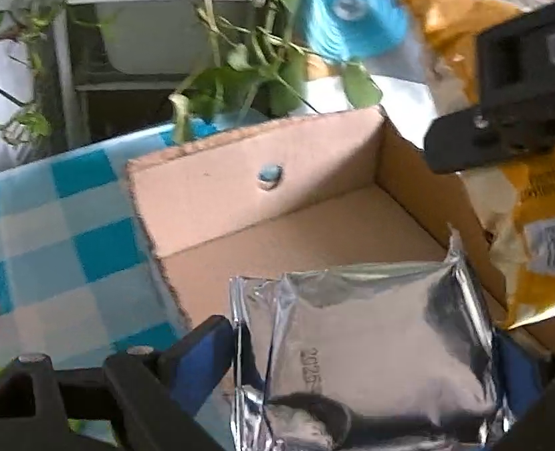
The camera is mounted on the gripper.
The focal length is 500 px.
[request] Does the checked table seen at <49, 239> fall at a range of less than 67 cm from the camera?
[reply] yes
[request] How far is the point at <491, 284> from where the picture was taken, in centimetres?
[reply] 30.5
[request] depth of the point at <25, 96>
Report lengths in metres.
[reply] 0.569
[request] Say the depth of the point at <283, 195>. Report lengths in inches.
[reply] 13.6
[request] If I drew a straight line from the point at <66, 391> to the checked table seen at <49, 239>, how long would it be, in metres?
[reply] 0.299
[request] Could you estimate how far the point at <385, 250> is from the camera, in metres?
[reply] 0.337
